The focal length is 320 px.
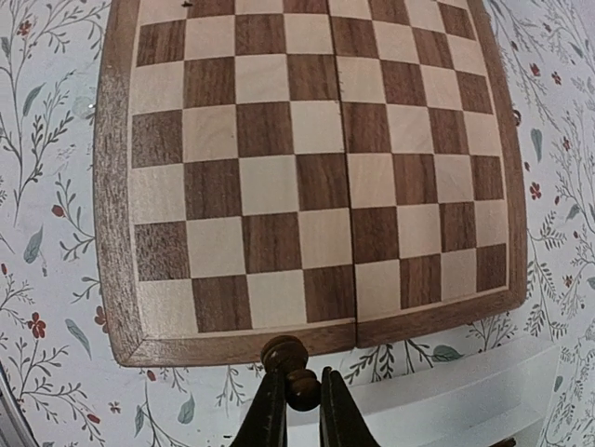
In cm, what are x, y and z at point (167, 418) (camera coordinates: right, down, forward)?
(-9.2, 13.7, 17.9)

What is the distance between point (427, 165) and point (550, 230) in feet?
0.551

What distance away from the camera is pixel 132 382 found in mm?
175

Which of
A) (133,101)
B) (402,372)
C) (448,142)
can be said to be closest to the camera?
(133,101)

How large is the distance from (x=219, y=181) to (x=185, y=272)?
0.051 metres

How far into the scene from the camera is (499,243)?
0.620 ft

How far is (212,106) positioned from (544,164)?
0.281 metres

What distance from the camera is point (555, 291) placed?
231 mm

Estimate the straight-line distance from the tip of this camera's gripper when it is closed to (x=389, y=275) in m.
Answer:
0.098

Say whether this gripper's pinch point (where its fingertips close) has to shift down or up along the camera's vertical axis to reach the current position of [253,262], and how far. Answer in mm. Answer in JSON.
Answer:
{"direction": "up", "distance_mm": 31}

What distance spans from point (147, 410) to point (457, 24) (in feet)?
1.177

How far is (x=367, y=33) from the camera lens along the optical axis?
174 mm

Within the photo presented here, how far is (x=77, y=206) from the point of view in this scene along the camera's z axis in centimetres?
17.1

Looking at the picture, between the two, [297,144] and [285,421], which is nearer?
[285,421]

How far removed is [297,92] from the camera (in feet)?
0.549

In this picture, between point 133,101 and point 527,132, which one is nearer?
point 133,101

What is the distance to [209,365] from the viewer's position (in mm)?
160

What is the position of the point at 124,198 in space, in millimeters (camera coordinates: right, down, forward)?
(-95, -12, 153)

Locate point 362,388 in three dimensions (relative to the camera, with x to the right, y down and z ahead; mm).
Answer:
(44, 116, 196)

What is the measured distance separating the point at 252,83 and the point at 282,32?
1.55 inches

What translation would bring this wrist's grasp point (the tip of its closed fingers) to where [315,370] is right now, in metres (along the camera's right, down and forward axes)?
(0.010, 0.046, 0.101)

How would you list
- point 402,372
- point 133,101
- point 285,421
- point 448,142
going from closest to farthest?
1. point 285,421
2. point 133,101
3. point 448,142
4. point 402,372

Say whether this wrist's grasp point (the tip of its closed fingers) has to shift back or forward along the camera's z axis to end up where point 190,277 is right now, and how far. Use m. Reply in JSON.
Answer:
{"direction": "forward", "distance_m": 0.065}

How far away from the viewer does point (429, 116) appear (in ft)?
0.591

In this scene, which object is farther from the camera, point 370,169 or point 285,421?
point 370,169

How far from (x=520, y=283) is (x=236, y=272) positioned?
0.657ft

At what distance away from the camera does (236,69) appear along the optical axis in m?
0.162
